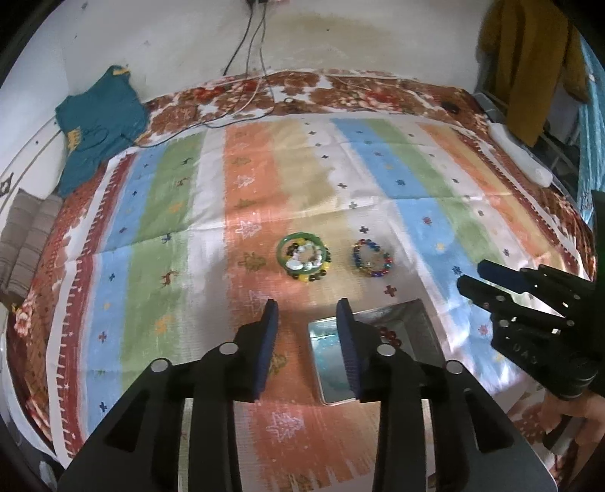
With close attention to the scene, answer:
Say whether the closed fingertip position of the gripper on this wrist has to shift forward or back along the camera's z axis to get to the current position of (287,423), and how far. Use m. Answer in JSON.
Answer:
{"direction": "forward", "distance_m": 0.080}

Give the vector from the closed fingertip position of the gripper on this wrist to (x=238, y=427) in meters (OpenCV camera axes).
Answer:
(-0.077, 0.167, 0.069)

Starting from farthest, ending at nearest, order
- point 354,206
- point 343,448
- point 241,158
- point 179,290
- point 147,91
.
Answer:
point 147,91
point 241,158
point 354,206
point 179,290
point 343,448

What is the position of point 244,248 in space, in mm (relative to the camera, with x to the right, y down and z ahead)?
(-97, -1, 356)

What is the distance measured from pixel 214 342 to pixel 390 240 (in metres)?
0.32

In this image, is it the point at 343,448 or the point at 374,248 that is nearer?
the point at 343,448

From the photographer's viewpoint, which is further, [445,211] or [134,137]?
[134,137]

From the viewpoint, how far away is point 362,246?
370mm

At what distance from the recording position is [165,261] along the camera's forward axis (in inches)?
13.05

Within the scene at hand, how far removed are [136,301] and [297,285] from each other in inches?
10.22

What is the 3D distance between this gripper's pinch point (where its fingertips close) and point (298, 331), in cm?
17.3

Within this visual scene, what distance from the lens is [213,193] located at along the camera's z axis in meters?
0.43

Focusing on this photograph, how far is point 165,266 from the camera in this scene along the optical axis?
1.071ft

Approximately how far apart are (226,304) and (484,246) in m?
0.50

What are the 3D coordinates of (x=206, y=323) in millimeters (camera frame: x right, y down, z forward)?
(-133, 97, 278)

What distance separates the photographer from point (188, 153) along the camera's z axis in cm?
51.1

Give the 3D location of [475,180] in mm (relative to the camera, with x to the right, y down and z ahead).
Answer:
(491, -202, 525)

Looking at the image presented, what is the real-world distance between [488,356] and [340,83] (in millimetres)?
992

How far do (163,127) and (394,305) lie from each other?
2.782 ft

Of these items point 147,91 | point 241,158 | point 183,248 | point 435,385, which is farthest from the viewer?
point 147,91

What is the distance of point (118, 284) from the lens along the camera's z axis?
29.9cm

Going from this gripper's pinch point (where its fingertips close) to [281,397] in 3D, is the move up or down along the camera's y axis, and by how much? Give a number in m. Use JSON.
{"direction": "down", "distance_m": 0.136}

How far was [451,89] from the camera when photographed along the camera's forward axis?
799 millimetres

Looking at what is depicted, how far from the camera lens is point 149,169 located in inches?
18.78

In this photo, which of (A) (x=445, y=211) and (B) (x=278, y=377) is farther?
(A) (x=445, y=211)

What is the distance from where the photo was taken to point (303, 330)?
0.951ft

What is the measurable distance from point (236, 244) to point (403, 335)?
0.935 feet
